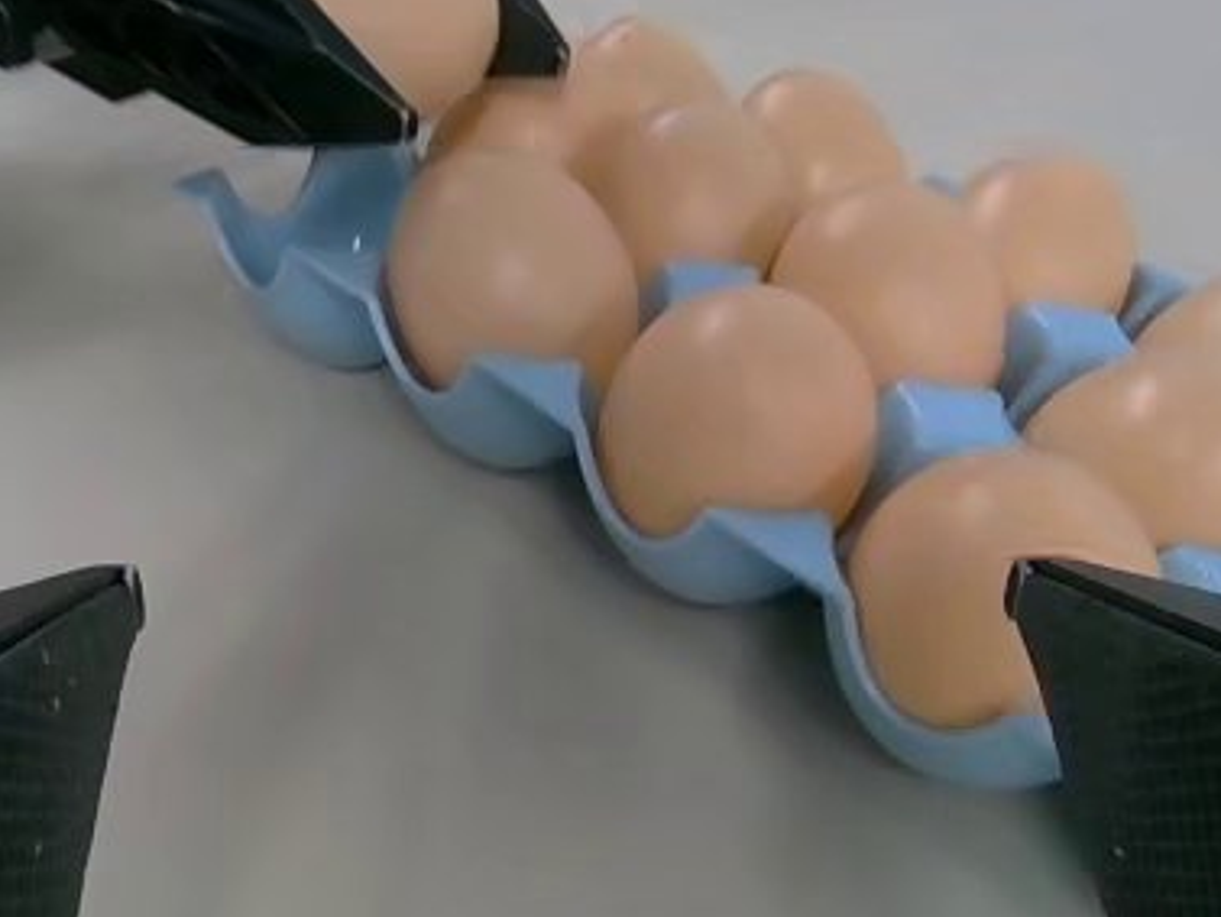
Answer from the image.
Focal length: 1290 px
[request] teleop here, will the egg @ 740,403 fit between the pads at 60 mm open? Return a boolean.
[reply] True
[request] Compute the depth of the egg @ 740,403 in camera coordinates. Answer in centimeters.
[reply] About 18.3 cm.
